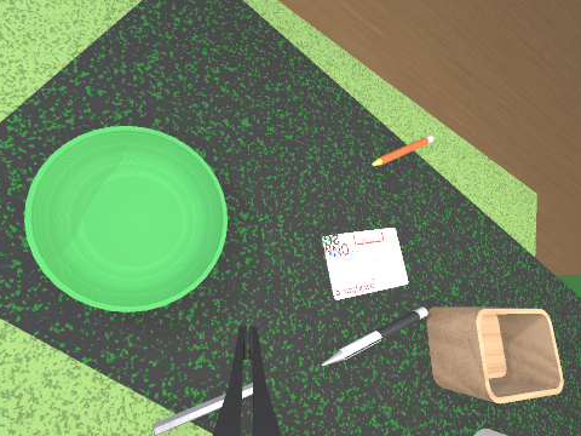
**I'm trying to aim at the pen at (377, 336) — tell me the sideways and up/down shift. I need it in m.**
Translate 0.105 meters to the right and 0.064 meters down.

**Which side of the fingers is the card on, and how far over? I need it in m.**
About 0.101 meters to the right, I think.

**For alignment with the pen at (402, 151), is a rightward move of the end effector required? Yes or no?**
Yes.

**Across and up/down, how far is the driver bit from where the TCP is pointing? I need it in m.**
0.033 meters to the left and 0.076 meters down.

**Is the gripper more to the left than the surface at (115, 74) is? Yes or no?**
No.

**How far to the side of the end effector does the bowl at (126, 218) lie? I need it in m.**
Roughly 0.081 meters to the left.

**Align with the tray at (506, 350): left or right?**
Right.

**Report fingertip-to-surface at (483, 160) range. I need it in m.**
Distance is 0.394 meters.

